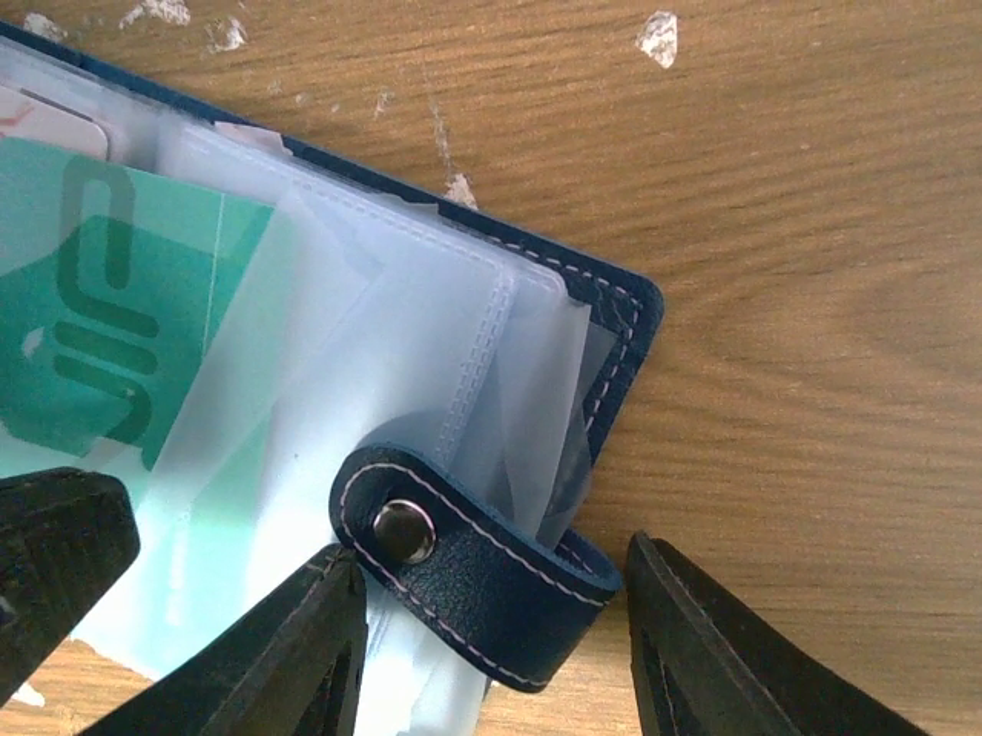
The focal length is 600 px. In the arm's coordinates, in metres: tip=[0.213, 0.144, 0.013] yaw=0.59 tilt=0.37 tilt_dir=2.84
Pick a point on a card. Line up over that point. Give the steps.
Card: pixel (28, 118)
Going straight down, the gripper lands at: (496, 576)
Gap right in the image ≈ -0.074 m
Gap up in the image ≈ 0.073 m
Image right, in the arm's axes = (cos(yaw), sin(yaw)) = (cos(0.59), sin(0.59)) = (0.831, 0.556)
Image up, in the arm's axes = (-sin(yaw), cos(yaw)) = (-0.556, 0.831)
Move = gap right · image right + gap up · image up = -0.074 · (0.831, 0.556) + 0.073 · (-0.556, 0.831) = (-0.102, 0.020) m
Target = tip + move = (0.213, 0.144) + (-0.102, 0.020) = (0.111, 0.164) m
Distance to move = √((-0.102)² + 0.020²) = 0.104 m
Lined up to begin with (within 0.02 m)? 0.104 ≥ 0.02, so no
